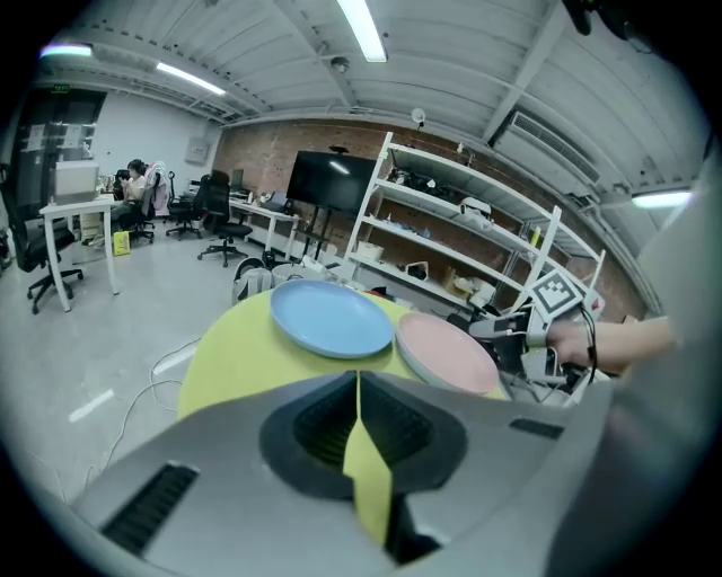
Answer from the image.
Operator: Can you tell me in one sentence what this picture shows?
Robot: A wide-angle view past a gripper shows a blue plate and a pink plate on a yellow surface, in a workspace with desks, office chairs, a large screen and white shelves.
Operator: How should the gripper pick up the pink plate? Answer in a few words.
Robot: Grip it gently by the rim
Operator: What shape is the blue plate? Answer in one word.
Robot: Round
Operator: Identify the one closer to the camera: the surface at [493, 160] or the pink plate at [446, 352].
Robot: pink plate at [446, 352]
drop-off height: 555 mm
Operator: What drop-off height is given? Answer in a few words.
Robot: 555 mm
